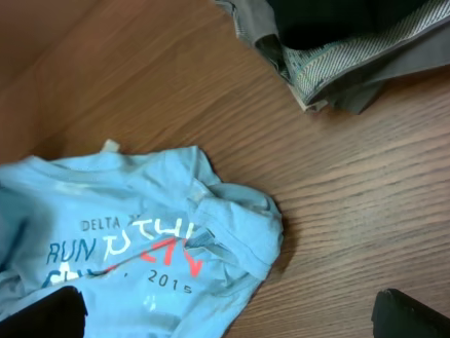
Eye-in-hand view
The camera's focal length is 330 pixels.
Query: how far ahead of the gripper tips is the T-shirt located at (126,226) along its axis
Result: 27.9 centimetres
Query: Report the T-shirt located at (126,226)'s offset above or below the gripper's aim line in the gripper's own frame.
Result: 14.8 centimetres down
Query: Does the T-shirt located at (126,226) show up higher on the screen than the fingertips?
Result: yes
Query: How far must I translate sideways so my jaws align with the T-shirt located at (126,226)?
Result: 12.7 centimetres left
